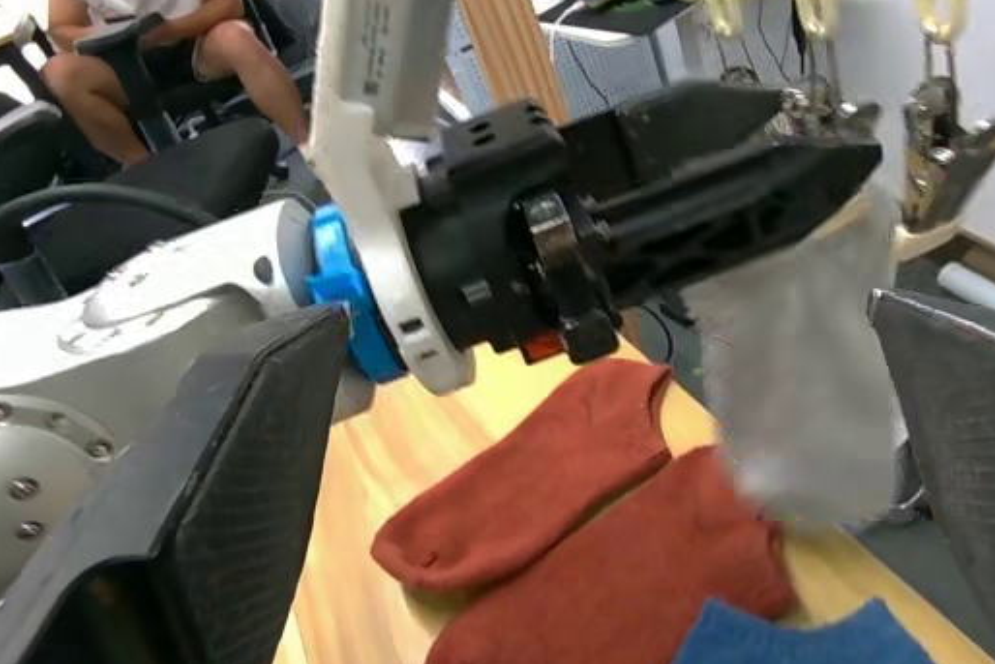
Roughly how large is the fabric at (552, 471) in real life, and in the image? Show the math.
Physical size ≈ 18.8 cm
Opposite edges: (410, 584), (671, 377)
Apparent size = sqrt((671 - 410)^2 + (584 - 377)^2) = 333 px
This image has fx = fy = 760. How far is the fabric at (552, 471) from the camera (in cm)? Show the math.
Distance from the camera = focal length * physical size / apparent size = 760 * 18.8 / 333 = 42.9 cm
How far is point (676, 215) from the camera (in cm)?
18.6
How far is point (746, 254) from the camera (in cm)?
19.4
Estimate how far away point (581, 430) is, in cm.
44.2
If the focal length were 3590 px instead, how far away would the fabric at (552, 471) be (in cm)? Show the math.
Distance from the camera = focal length * physical size / apparent size = 3590 * 18.8 / 333 = 202.7 cm
